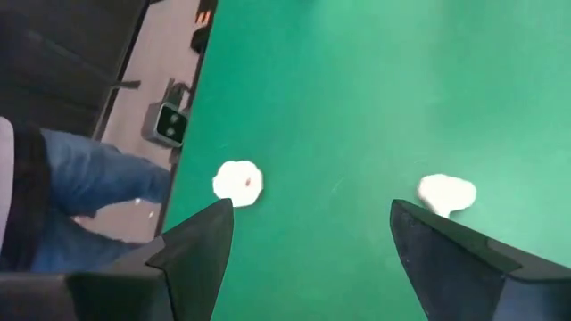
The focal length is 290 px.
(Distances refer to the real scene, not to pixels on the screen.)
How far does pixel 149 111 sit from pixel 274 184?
181mm

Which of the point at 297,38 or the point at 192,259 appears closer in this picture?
the point at 192,259

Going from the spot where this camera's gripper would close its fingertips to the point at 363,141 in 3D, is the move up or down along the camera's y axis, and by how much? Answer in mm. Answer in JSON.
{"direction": "up", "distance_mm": 39}

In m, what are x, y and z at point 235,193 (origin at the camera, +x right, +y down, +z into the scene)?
(-0.047, 0.029, 0.273)

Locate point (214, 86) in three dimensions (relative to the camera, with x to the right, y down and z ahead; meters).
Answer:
(-0.093, -0.100, 0.380)

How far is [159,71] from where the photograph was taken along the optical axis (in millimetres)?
1910

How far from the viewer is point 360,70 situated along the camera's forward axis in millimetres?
299

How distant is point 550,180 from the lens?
0.21m

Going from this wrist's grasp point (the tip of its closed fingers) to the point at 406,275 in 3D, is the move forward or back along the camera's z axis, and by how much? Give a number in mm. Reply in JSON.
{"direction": "forward", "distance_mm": 116}

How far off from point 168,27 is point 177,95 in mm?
2005

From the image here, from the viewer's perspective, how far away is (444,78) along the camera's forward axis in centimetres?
26.2

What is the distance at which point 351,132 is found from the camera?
0.924ft

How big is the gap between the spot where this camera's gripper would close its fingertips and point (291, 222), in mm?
173

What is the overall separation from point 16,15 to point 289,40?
1968 millimetres

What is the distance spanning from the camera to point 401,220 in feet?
0.32

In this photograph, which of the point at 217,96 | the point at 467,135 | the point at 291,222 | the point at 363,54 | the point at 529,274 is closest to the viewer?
the point at 529,274

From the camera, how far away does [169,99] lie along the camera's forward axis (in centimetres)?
36.1

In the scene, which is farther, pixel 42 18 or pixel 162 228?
pixel 42 18

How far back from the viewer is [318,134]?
0.969ft

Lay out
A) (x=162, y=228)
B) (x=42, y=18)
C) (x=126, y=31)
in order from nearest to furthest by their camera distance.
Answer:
1. (x=162, y=228)
2. (x=42, y=18)
3. (x=126, y=31)

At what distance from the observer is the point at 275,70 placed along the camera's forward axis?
1.137 feet

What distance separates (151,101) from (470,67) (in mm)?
1906

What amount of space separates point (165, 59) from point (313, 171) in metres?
1.97

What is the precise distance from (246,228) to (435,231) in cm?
23.4

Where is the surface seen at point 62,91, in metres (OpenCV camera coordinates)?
(-1.363, -0.437, 1.748)

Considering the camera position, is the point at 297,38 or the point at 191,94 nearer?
the point at 297,38

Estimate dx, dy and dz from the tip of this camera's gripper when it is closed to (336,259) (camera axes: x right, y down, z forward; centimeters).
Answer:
(3.4, 6.5, 14.1)
